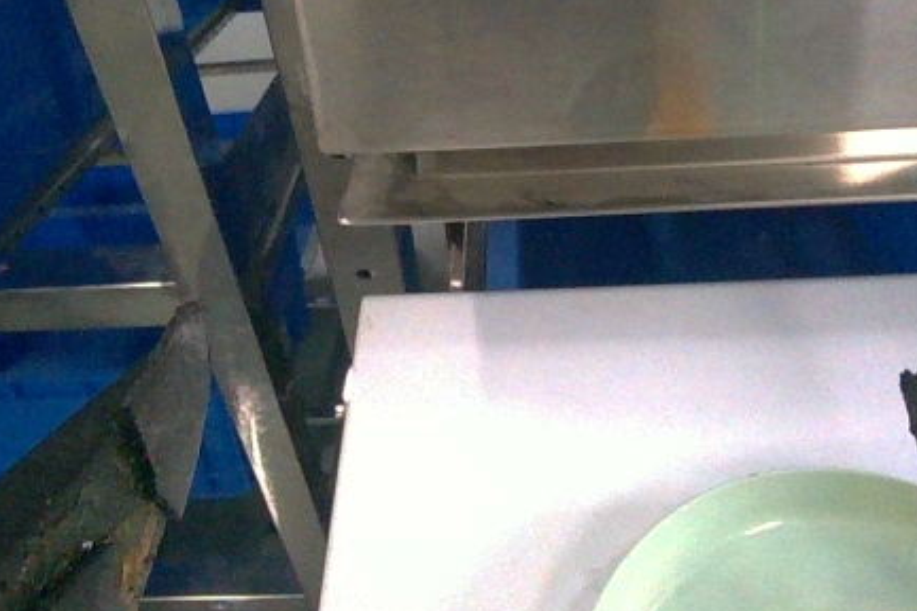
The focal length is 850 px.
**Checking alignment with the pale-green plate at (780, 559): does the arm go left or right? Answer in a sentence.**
Compared with the jaws, the pale-green plate at (780, 559) is off to the right.

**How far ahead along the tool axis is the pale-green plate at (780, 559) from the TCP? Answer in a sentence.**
The forward distance from the fingertips along the gripper's pointing direction to the pale-green plate at (780, 559) is 4.1 in.

